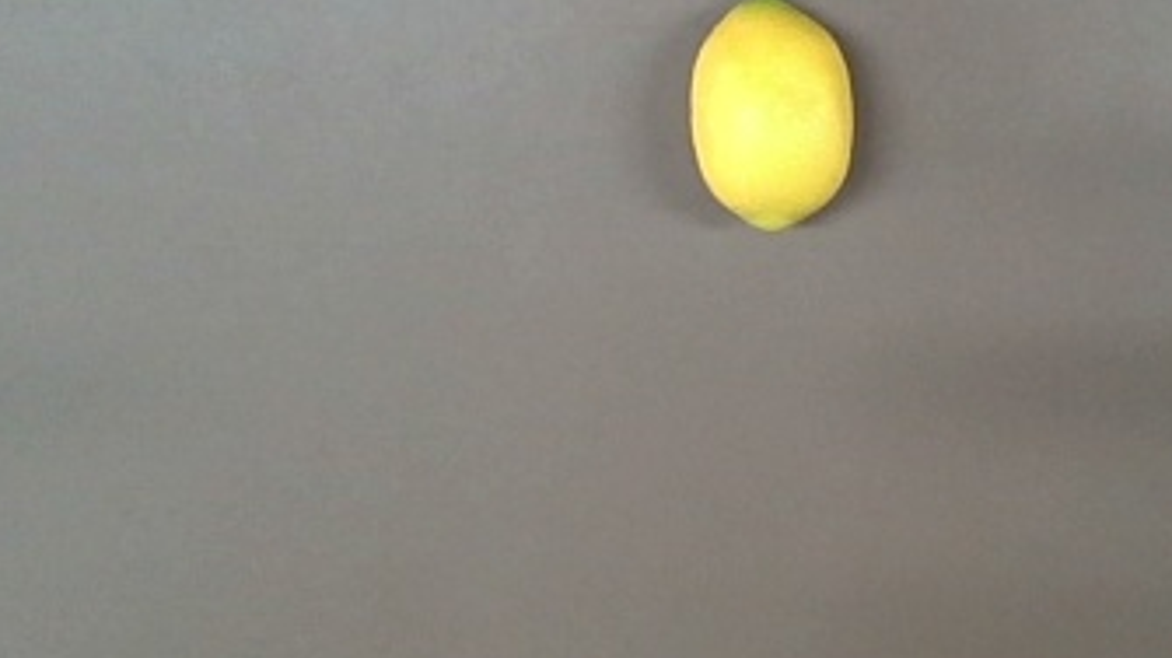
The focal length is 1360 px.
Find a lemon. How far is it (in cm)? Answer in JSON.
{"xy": [774, 99], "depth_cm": 50.2}
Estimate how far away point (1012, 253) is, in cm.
56.8
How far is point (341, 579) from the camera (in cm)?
58.7
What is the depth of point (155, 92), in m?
0.558
